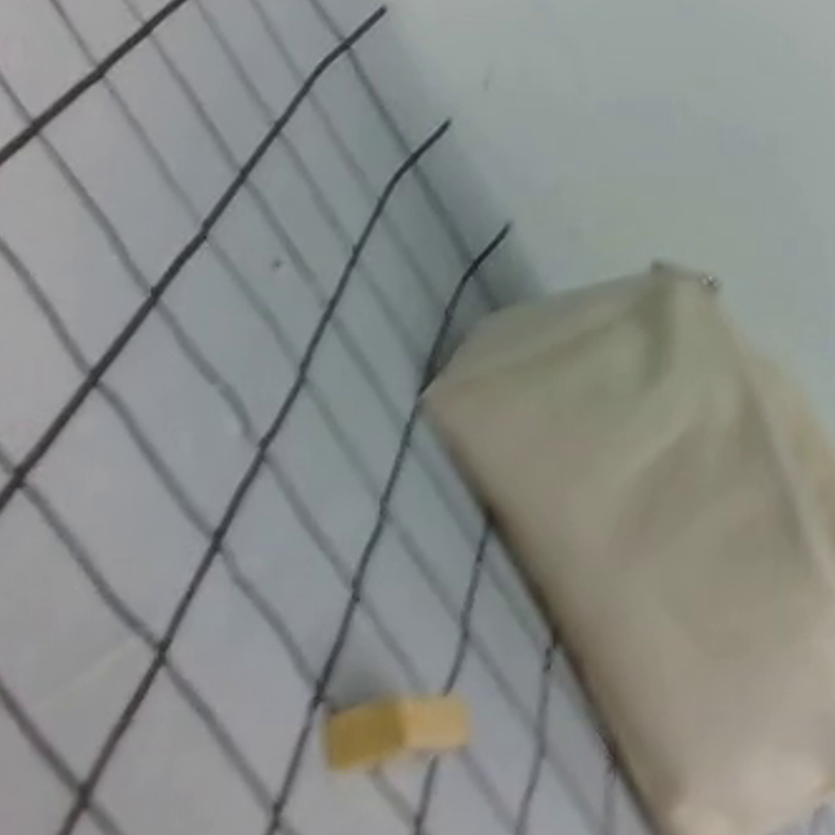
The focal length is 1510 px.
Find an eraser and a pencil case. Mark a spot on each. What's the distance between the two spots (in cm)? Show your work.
Eraser: at (398, 733), depth: about 37.7 cm
Pencil case: at (677, 557), depth: about 49.9 cm
Difference across the image: about 8.1 cm
Depth difference = 49.9 - 37.7 = 12.2 cm
Total distance = sqrt(difference across the image^2 + depth difference^2) = sqrt(8.1^2 + 12.2^2) = 14.6 cm
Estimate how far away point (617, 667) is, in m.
0.521
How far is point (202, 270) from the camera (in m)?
0.413
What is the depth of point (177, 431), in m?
0.369
